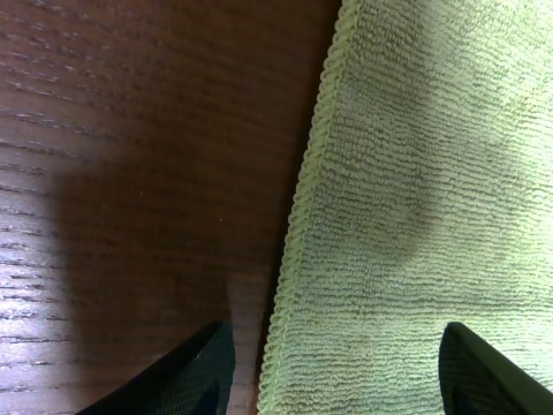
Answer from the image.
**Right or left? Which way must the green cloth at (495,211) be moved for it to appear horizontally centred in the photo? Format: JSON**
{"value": "left"}

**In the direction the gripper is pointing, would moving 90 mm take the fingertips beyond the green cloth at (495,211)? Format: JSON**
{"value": true}

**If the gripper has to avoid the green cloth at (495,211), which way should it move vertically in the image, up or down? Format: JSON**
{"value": "down"}

